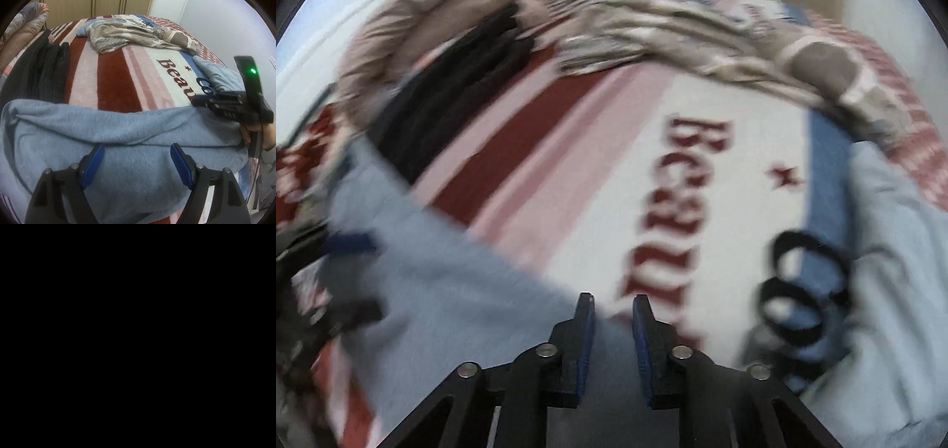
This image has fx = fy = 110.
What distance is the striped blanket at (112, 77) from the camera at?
The striped blanket at (112, 77) lies at roughly 21.4 cm from the camera.
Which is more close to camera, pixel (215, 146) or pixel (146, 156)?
In this photo, of pixel (215, 146) and pixel (146, 156), the one closer to the camera is pixel (146, 156).
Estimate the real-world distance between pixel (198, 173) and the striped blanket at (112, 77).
Measured point to point, pixel (198, 173) and the striped blanket at (112, 77) are 22.3 cm apart.
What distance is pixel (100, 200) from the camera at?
The distance from the camera to pixel (100, 200) comes out to 9.3 cm.
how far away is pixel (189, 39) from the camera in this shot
The z-distance from the camera to pixel (189, 39) is 31.1 cm.
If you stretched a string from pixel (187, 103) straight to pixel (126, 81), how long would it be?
Pixel (126, 81) lies at a distance from pixel (187, 103) of about 13.8 cm.
